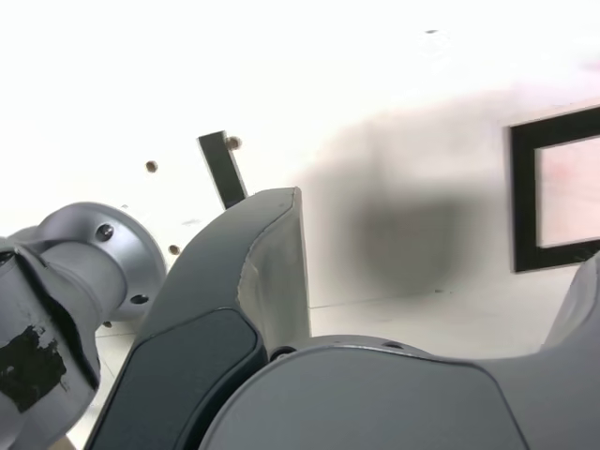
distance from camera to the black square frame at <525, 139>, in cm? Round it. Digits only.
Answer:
22
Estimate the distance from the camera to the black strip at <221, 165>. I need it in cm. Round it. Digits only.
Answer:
25
